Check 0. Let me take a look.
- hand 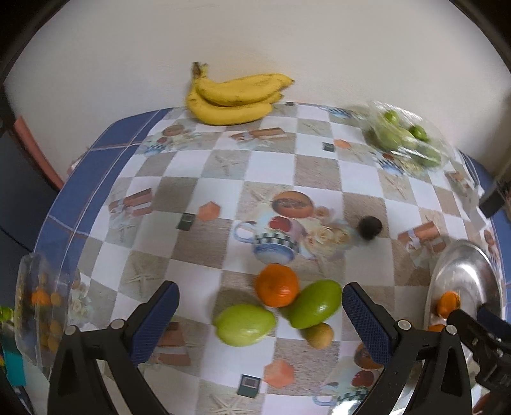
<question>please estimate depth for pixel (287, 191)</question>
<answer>Pixel (287, 191) lies at roughly 24.8 centimeters from the camera.</answer>
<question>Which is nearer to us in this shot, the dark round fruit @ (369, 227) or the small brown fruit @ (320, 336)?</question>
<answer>Of the dark round fruit @ (369, 227) and the small brown fruit @ (320, 336), nearest the camera position is the small brown fruit.</answer>
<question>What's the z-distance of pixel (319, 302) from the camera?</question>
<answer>Seen from the camera, pixel (319, 302) lies at a depth of 15.3 centimeters.</answer>
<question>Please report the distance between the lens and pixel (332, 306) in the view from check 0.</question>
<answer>From the look of it, pixel (332, 306) in the view from check 0 is 15.3 centimeters from the camera.</answer>
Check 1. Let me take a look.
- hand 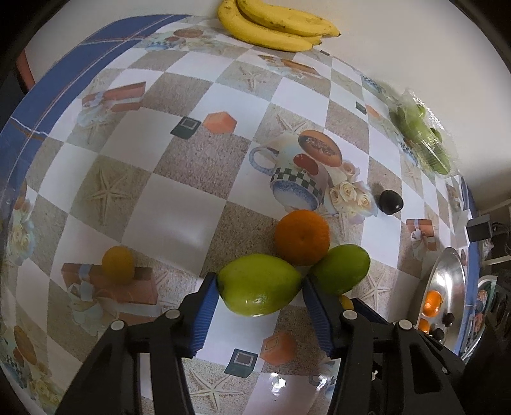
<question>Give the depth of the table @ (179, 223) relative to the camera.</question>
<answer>The image puts the table @ (179, 223) at a depth of 13.6 centimeters.</answer>
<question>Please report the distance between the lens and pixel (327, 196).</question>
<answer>Pixel (327, 196) sits 17.3 centimeters from the camera.</answer>
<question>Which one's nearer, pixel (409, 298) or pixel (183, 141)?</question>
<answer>Between pixel (409, 298) and pixel (183, 141), the one that comes first in depth is pixel (183, 141).</answer>
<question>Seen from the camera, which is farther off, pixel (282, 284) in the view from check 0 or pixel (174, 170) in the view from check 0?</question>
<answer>Between pixel (282, 284) in the view from check 0 and pixel (174, 170) in the view from check 0, the object deeper in the scene is pixel (174, 170) in the view from check 0.</answer>
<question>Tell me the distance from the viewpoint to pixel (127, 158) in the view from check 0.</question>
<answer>The camera sees pixel (127, 158) in the view from check 0 at a depth of 31.8 centimeters.</answer>
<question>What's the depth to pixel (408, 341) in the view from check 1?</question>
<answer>Pixel (408, 341) in the view from check 1 appears at a camera distance of 5.1 centimeters.</answer>
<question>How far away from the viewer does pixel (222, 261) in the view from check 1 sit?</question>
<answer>Pixel (222, 261) in the view from check 1 has a depth from the camera of 13.8 centimeters.</answer>
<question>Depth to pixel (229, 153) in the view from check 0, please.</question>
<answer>The image puts pixel (229, 153) in the view from check 0 at a depth of 29.0 centimeters.</answer>
